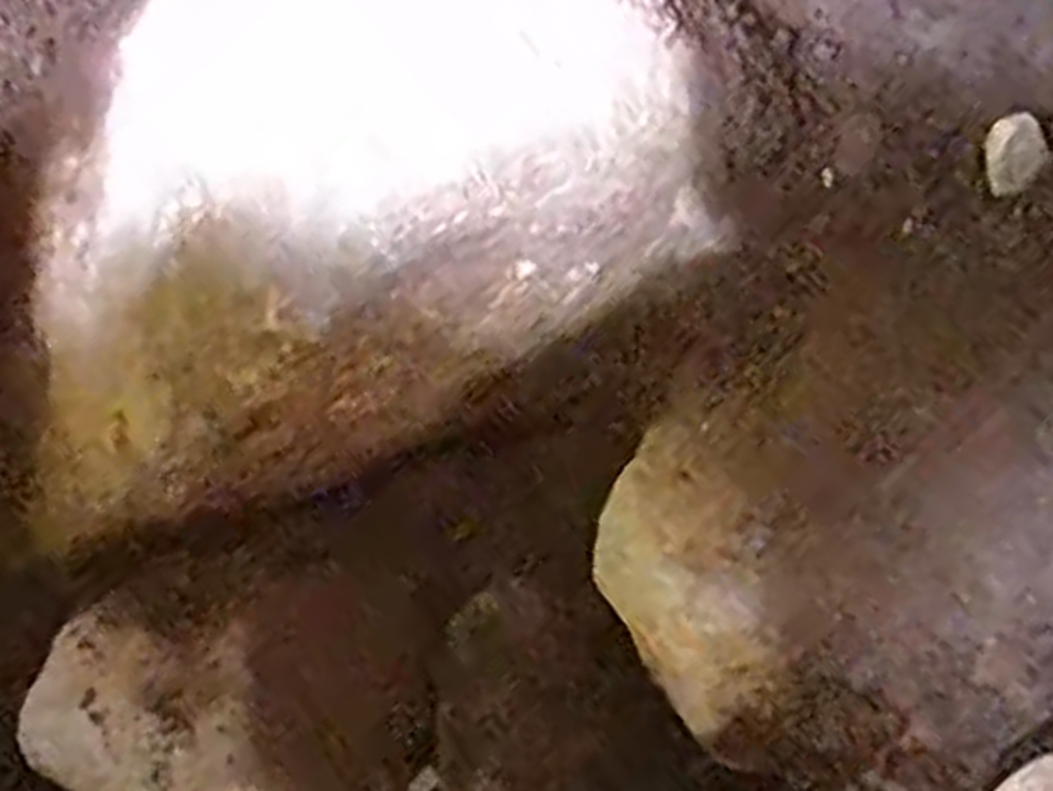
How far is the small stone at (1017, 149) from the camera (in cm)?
43.7
